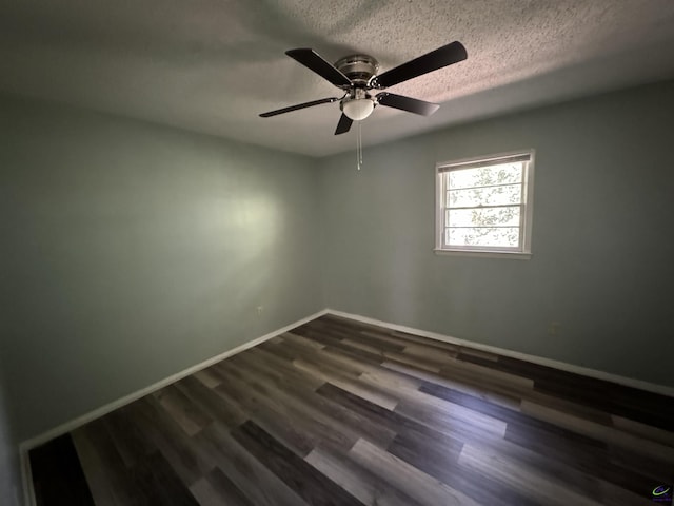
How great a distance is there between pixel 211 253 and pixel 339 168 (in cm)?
208

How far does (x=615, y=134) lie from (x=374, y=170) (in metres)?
2.18

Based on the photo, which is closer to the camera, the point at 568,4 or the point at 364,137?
the point at 568,4

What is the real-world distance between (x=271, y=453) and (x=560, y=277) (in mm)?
2788

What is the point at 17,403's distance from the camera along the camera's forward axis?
1752 mm

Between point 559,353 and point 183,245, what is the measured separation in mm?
3745

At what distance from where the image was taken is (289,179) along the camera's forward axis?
354 cm

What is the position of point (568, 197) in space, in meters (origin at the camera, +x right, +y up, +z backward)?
(2.04, 0.49, -2.27)

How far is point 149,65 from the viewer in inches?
58.5

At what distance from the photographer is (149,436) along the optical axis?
1842mm

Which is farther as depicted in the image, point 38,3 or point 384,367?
point 384,367

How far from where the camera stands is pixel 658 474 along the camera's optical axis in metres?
1.43

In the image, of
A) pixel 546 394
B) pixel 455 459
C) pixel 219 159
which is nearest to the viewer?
pixel 455 459

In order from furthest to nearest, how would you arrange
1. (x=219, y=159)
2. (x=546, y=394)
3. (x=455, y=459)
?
(x=219, y=159), (x=546, y=394), (x=455, y=459)

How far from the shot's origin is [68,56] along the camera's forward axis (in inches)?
54.0

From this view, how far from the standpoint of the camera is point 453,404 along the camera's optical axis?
2035 millimetres

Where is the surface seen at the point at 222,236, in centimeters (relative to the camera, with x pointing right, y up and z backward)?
(-126, 18, -284)

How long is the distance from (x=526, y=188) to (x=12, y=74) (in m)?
3.81

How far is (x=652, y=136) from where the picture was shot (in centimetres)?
196

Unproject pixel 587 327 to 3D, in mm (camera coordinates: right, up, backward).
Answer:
(2223, -660, -2295)

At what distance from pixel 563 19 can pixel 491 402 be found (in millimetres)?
2426

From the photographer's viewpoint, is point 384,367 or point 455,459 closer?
point 455,459

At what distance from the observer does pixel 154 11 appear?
110 cm
